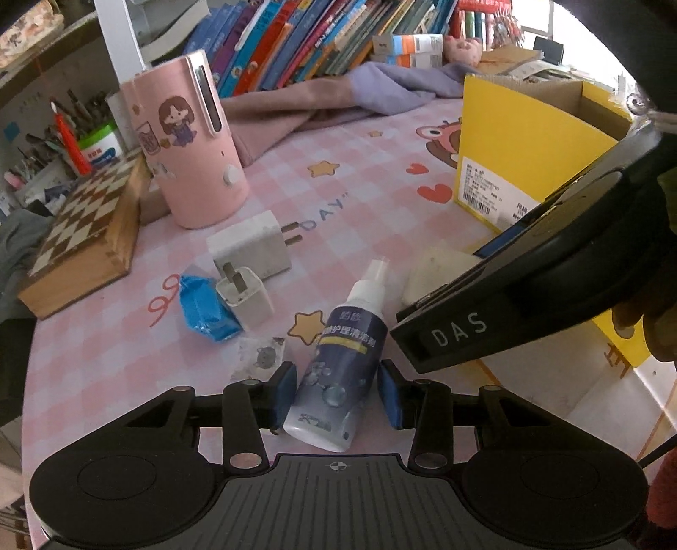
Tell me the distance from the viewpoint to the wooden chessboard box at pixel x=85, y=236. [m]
0.233 m
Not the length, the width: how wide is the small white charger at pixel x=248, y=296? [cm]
2.7 cm
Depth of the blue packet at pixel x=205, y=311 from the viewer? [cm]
18.4 cm
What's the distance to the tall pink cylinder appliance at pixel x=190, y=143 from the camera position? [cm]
22.4 cm
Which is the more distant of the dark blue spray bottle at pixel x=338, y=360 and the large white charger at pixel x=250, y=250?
The large white charger
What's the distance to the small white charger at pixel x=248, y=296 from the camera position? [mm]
190 mm
